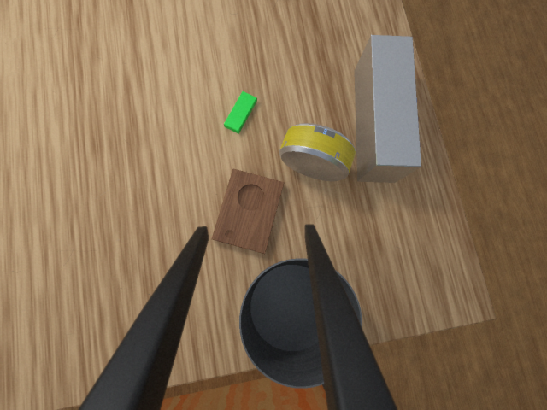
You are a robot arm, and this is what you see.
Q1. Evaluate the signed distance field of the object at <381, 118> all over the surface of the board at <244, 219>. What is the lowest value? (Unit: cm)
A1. about 9.7 cm

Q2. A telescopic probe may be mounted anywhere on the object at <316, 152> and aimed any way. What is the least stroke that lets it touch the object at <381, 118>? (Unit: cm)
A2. about 1.6 cm

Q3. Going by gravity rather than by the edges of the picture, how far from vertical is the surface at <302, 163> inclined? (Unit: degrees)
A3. about 0 degrees

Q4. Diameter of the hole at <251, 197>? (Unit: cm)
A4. about 3.4 cm

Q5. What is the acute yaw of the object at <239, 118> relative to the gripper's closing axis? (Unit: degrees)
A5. about 63 degrees

